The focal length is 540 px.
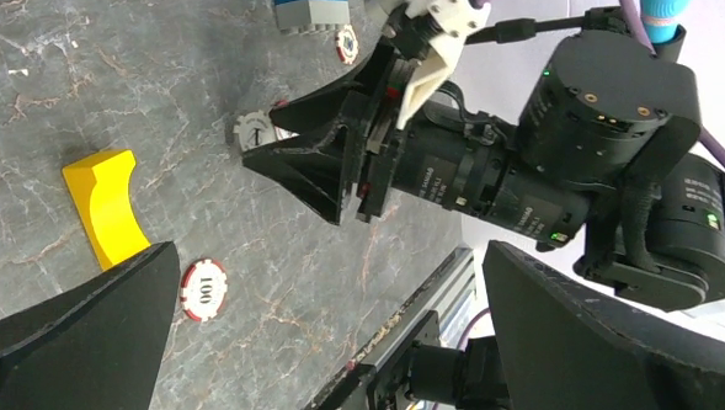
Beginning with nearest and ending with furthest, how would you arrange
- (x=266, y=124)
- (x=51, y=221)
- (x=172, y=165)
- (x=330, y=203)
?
1. (x=51, y=221)
2. (x=172, y=165)
3. (x=330, y=203)
4. (x=266, y=124)

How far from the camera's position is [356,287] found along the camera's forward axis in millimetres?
538

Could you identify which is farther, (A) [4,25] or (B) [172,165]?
(B) [172,165]

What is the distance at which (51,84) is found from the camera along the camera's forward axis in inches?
9.85

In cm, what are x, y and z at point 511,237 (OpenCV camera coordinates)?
(23.1, 4.9, 84.7)

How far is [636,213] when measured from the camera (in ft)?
0.887

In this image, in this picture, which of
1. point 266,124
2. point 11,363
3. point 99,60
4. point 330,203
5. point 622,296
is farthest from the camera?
point 266,124

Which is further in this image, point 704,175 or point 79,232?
point 704,175

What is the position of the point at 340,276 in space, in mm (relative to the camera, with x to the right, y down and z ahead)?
(-22, 67, 510)

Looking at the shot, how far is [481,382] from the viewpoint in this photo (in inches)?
22.29

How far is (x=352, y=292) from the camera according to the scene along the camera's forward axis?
0.531 metres

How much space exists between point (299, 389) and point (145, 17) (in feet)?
1.028

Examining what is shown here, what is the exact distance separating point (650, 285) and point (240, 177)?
0.262 m

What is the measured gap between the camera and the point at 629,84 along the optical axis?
232 mm

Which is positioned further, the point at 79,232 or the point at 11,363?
the point at 79,232

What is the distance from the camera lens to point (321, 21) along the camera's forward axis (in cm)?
41.3

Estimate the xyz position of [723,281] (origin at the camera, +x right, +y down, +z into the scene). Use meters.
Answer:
(0.185, 0.039, 0.282)

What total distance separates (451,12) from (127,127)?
185 millimetres

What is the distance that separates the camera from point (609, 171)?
0.258m

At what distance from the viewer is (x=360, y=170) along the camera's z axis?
29.1 centimetres

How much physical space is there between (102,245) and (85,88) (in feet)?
0.270

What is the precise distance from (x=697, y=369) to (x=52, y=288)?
27.0cm

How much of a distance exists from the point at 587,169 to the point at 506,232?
617mm
